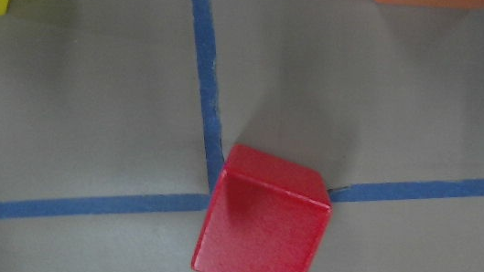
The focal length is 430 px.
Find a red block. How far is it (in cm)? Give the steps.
Location: (269, 213)
Opposite edges: (210, 204), (319, 243)
Size in pixels = √((319 − 210)² + (243 − 204)²) = 116 px
Physical size ≈ 4.9 cm
Depth = focal length × physical size / size in pixels = 430 × 4.9 / 116 = 18.2 cm
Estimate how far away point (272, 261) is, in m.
0.185
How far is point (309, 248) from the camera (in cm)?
18.3
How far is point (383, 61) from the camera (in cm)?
21.1
